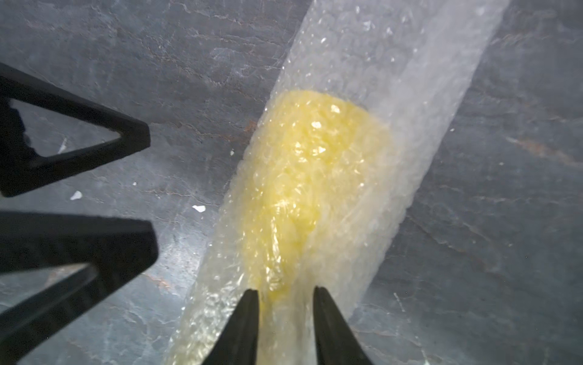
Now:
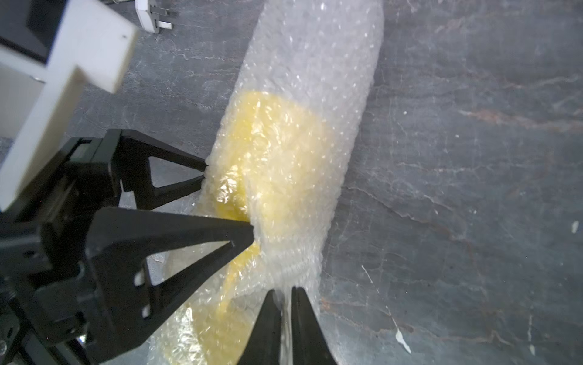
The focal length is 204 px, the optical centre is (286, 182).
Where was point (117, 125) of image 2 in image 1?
[82, 85]
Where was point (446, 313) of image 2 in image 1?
[474, 345]
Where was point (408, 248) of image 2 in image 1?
[443, 277]
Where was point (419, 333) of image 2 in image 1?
[446, 363]
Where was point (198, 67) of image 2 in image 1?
[204, 26]
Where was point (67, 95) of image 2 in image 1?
moved
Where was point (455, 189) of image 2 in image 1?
[494, 219]
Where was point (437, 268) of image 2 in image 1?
[469, 299]
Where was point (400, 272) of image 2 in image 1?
[433, 302]
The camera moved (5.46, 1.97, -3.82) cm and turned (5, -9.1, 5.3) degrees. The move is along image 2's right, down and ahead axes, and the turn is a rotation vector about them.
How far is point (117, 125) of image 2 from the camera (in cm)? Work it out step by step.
In image 1: (82, 85)
Lens distortion: small, but non-square pixels can throw off triangulation
Depth by eye: about 27.6 cm
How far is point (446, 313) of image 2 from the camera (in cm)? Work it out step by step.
In image 1: (474, 345)
Lens distortion: small, but non-square pixels can throw off triangulation
Depth by eye: about 16.2 cm
